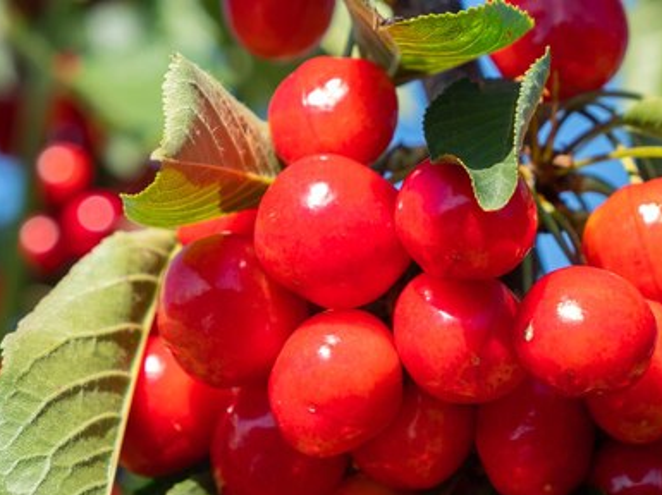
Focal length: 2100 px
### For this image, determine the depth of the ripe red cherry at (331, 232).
28.8 cm

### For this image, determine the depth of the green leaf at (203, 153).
29.4 cm

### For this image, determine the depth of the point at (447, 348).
28.3 cm

